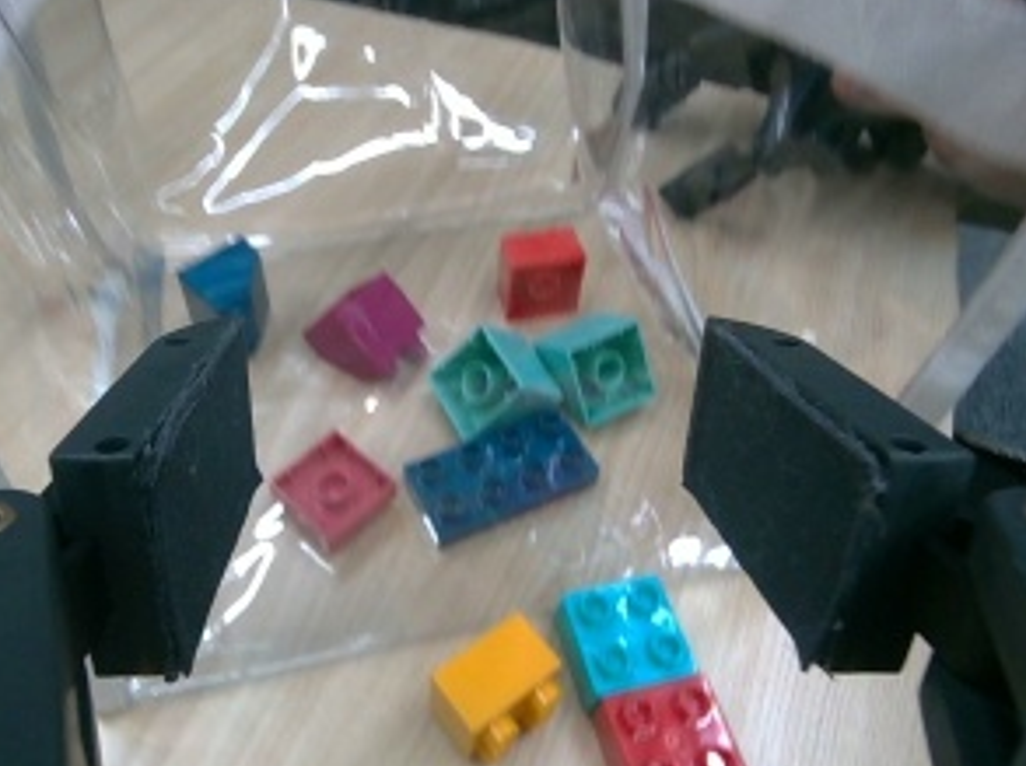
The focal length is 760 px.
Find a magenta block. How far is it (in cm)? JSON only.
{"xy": [362, 337], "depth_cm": 29.2}
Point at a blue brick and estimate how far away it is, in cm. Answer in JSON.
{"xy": [523, 463], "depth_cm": 26.9}
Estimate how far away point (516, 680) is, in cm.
20.4
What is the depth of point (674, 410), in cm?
30.0
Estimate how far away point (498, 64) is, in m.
0.465
